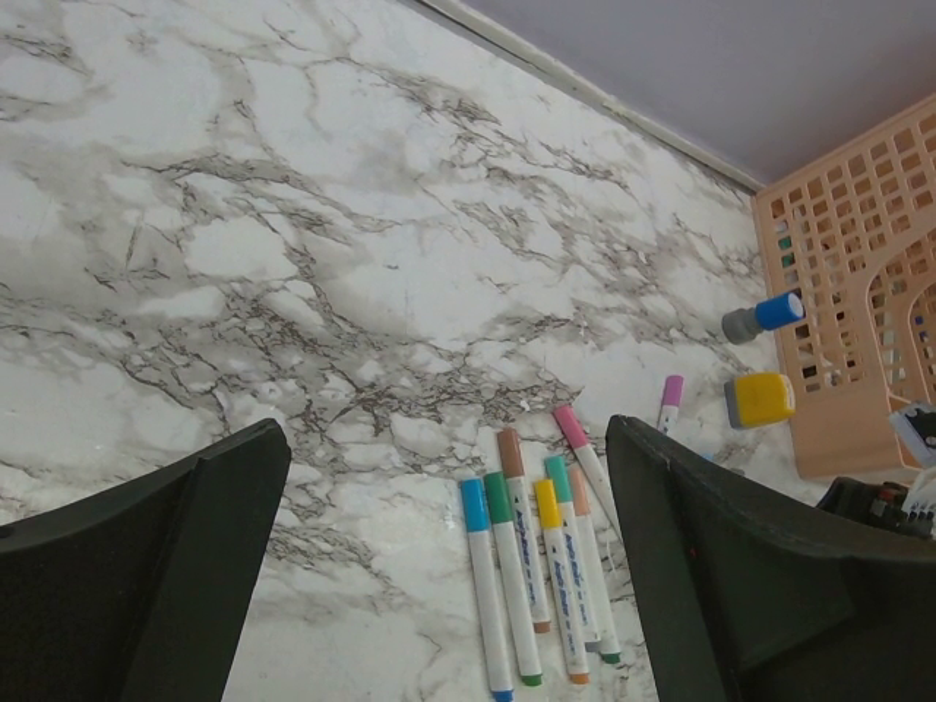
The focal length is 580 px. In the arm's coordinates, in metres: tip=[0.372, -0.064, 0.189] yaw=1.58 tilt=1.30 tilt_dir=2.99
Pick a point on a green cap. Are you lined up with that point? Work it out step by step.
Green cap: at (495, 483)
Going straight down, the gripper lands at: (279, 508)
Offset right in the picture ≈ 0.125 m
Offset up in the picture ≈ 0.022 m
Picture right, in the arm's axes = (cos(yaw), sin(yaw)) = (cos(1.58), sin(1.58)) = (-0.009, 1.000)
Picture up, in the arm's axes = (-sin(yaw), cos(yaw)) = (-1.000, -0.009)
Move = offset right · picture right + offset up · picture up = 0.125 · (-0.009, 1.000) + 0.022 · (-1.000, -0.009) = (-0.023, 0.125) m
New position = tip + move = (0.372, -0.064) + (-0.023, 0.125) = (0.349, 0.061) m
Length of the move = √((-0.023)² + 0.125²) = 0.127 m
Lined up (within 0.02 m)? 0.127 ≥ 0.02, so no
